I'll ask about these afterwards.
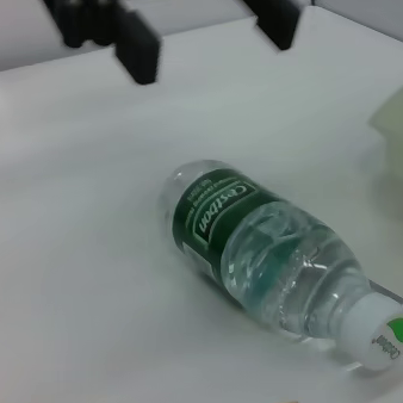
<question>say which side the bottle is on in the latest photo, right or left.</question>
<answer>Right.</answer>
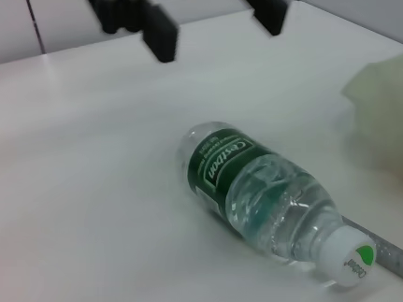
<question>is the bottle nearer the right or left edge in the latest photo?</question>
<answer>Right.</answer>
